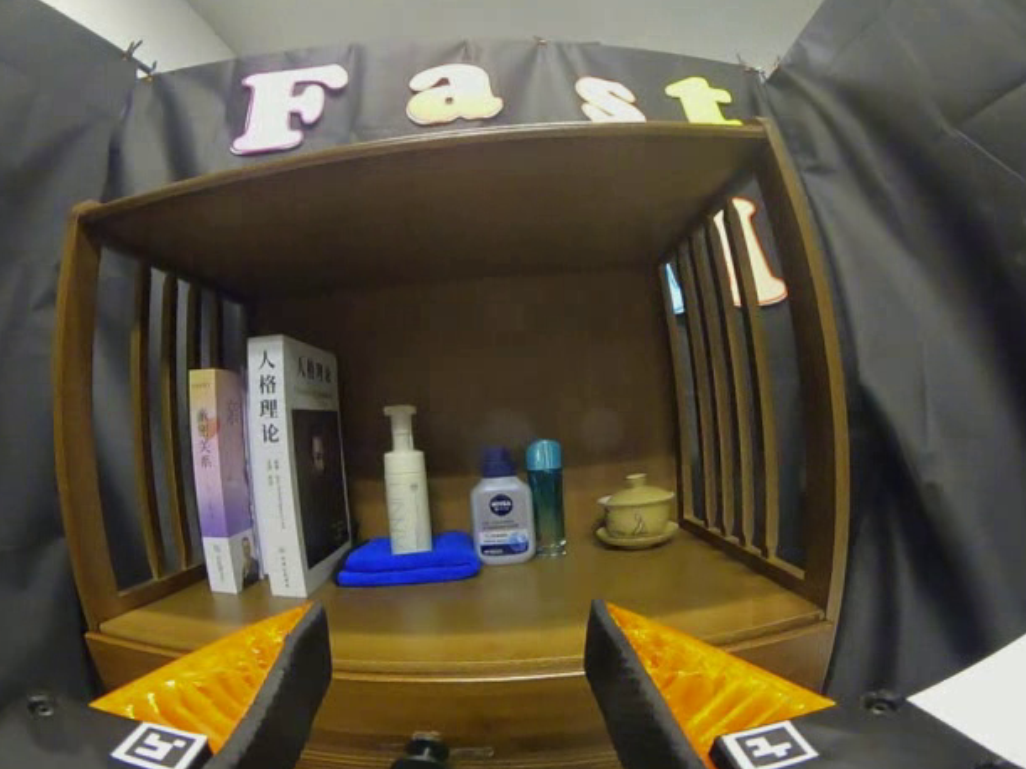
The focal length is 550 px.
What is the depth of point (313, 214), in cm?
43.7
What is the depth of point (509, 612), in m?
0.399
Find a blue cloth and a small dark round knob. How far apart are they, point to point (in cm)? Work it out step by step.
Blue cloth: at (445, 561), depth ≈ 49.6 cm
Small dark round knob: at (424, 768), depth ≈ 25.1 cm
Difference in the image plane ≈ 7.2 cm
Depth difference = 49.6 - 25.1 = 24.5 cm
Distance = sqrt(difference in the image plane^2 + depth difference^2) = sqrt(7.2^2 + 24.5^2) = 25.5 cm
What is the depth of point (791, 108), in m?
1.296
